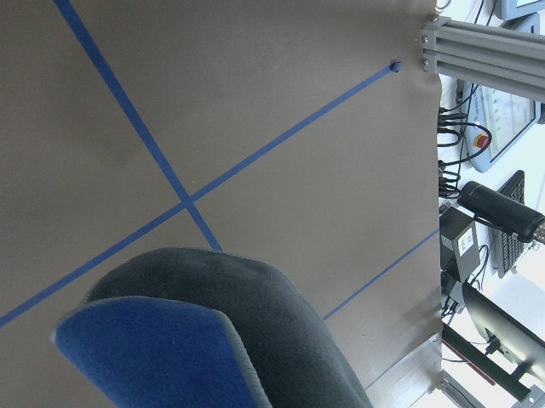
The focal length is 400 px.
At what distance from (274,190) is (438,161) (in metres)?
0.395

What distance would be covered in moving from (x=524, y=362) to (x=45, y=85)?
3.801 feet

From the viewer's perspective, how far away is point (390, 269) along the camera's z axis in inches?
30.78

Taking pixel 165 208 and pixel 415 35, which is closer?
pixel 165 208

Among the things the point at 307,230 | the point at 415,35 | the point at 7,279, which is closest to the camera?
the point at 7,279

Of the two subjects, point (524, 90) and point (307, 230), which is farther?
point (307, 230)

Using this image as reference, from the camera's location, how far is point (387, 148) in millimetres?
597

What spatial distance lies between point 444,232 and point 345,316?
37.1 cm

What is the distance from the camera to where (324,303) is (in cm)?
71.4

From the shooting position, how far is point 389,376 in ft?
3.478

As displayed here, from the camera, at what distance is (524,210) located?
2.958 ft

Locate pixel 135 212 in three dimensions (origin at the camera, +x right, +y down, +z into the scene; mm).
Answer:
(-147, 6, 424)

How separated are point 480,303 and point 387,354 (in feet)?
0.872

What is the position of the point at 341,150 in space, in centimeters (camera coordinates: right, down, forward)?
(9.4, -7.8, 54.6)

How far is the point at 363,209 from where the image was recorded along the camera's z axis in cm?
64.0

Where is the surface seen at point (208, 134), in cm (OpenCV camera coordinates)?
(-7.0, -7.7, 42.6)

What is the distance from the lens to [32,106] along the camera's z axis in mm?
328

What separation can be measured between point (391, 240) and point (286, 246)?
249 mm

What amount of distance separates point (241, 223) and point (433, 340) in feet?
2.754

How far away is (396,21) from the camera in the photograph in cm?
48.9

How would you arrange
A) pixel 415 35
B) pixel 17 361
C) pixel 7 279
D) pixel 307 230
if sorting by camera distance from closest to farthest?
pixel 7 279 → pixel 17 361 → pixel 415 35 → pixel 307 230

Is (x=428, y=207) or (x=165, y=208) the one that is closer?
(x=165, y=208)

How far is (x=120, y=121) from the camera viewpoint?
0.372 meters
